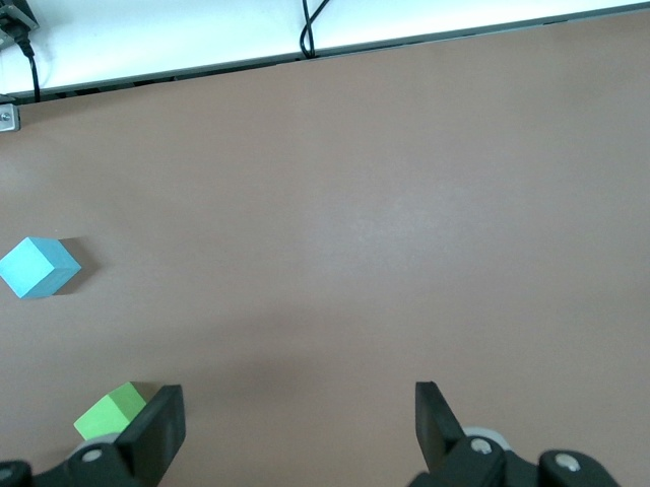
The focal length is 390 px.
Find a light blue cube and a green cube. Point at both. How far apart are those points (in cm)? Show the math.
Light blue cube: pixel (39, 264), depth ≈ 52.6 cm
Green cube: pixel (118, 408), depth ≈ 51.6 cm
Offset across the image ≈ 22.1 cm
Depth offset = 52.6 - 51.6 = 1.0 cm
Total distance = √(offset across the image² + depth offset²) = √(22.1² + 1.0²) = 22.1 cm
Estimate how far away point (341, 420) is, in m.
0.566
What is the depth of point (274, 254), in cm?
58.5
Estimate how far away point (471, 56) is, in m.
0.599
